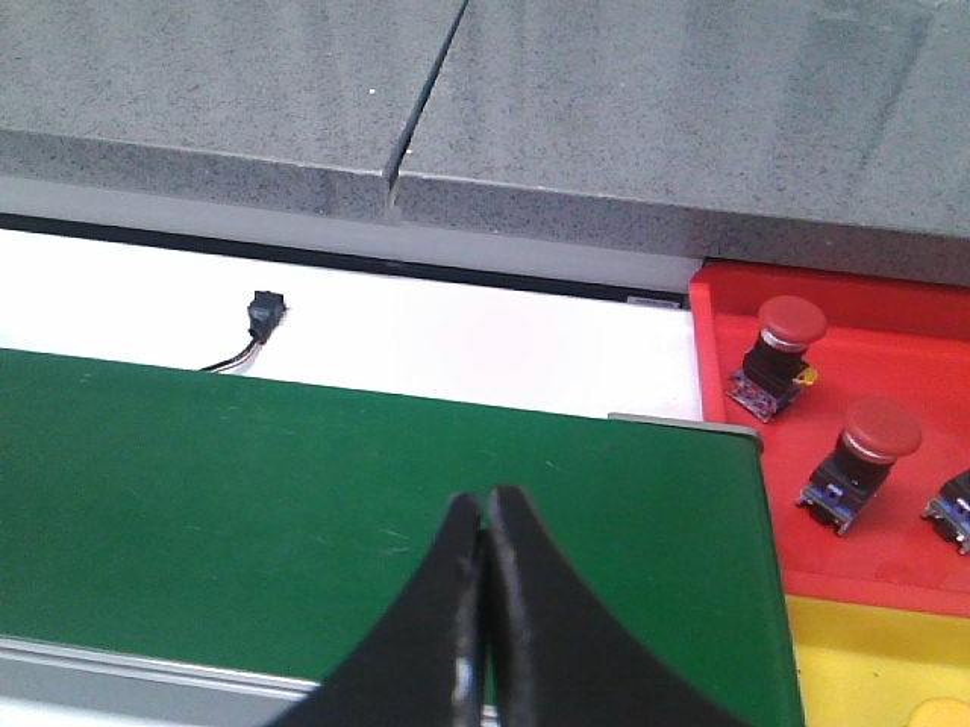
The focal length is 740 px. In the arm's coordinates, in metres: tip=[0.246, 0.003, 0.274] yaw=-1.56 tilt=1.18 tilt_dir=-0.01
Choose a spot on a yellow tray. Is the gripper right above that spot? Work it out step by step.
Yellow tray: pixel (873, 662)
Where the gripper would land: below the picture
Gap right in the picture ≈ 0.195 m
Gap up in the picture ≈ 0.099 m
Picture right, in the arm's axes = (cos(yaw), sin(yaw)) = (cos(-1.56), sin(-1.56)) = (0.011, -1.000)
Picture up, in the arm's axes = (-sin(yaw), cos(yaw)) = (1.000, 0.011)
Move = gap right · picture right + gap up · picture up = 0.195 · (0.011, -1.000) + 0.099 · (1.000, 0.011) = (0.101, -0.194) m
Goal = tip + move = (0.246, 0.003) + (0.101, -0.194) = (0.347, -0.191) m
Length of the move = √(0.101² + (-0.194)²) = 0.219 m
Lined up (within 0.02 m)? 0.219 ≥ 0.02, so no
